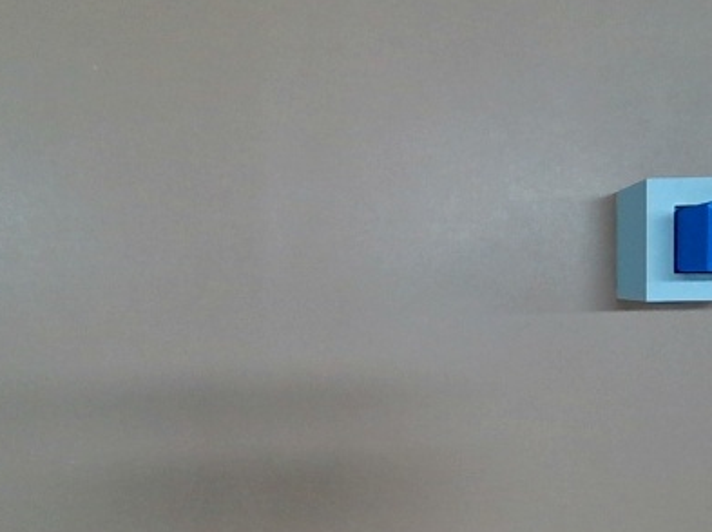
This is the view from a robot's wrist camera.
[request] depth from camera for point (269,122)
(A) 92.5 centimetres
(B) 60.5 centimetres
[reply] (B)
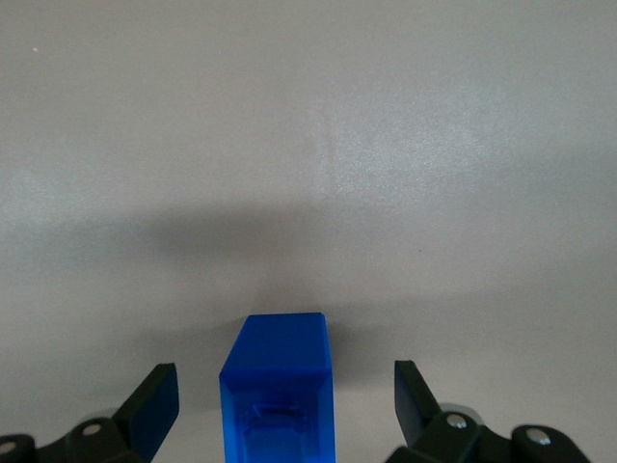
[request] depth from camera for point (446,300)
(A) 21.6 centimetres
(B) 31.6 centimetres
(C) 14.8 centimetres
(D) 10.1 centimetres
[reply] (A)
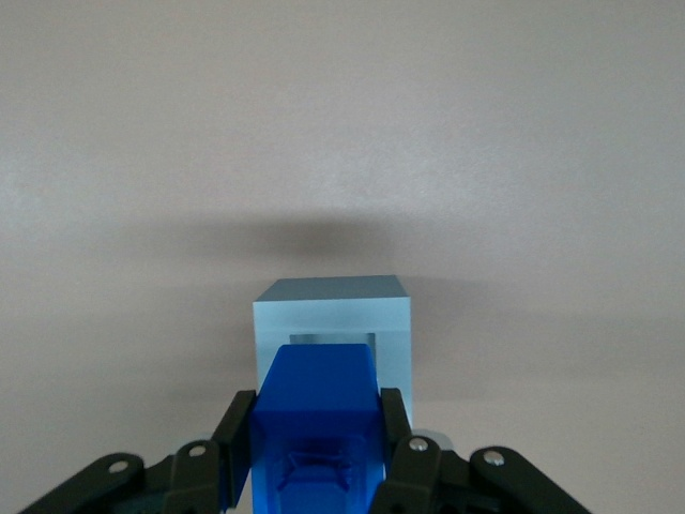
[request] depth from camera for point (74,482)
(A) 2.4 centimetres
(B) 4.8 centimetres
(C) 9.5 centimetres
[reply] (C)
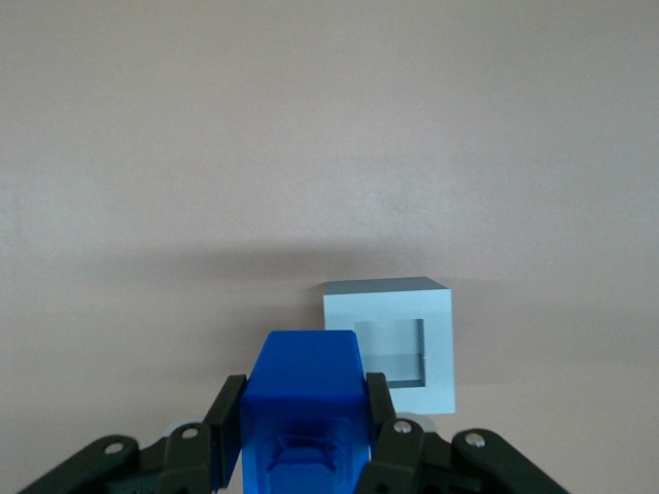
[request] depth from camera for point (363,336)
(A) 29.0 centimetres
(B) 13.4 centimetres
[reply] (A)
